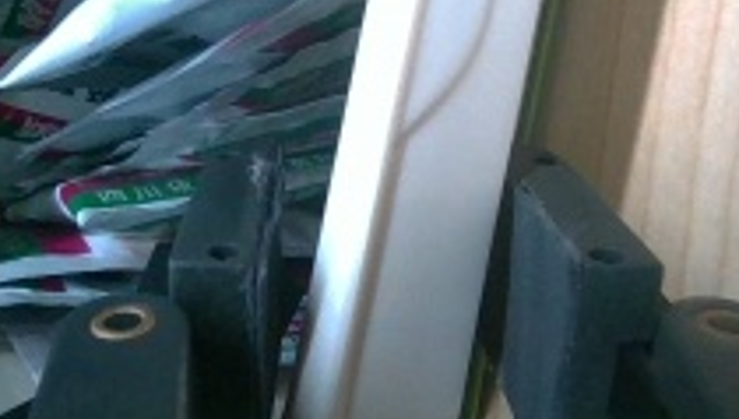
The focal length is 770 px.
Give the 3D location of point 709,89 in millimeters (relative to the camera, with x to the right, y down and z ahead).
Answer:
(50, -18, 116)

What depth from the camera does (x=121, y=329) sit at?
7.0cm

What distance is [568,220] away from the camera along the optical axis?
0.263 ft

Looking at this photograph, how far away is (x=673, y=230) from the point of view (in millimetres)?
118

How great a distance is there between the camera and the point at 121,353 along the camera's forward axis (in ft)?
0.214

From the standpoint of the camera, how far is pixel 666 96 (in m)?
0.121

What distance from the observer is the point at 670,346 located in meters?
0.069

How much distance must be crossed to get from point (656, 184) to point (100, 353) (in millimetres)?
89

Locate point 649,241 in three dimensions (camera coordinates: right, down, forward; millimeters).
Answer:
(42, 5, 121)

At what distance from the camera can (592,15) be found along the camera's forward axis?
13.4 cm

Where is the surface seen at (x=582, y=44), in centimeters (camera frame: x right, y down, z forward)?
(3.7, -2.9, 13.5)

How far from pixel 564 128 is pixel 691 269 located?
3.3 cm

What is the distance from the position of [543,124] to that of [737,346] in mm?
75

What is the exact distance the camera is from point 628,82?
127mm

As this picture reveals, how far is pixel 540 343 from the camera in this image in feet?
0.260
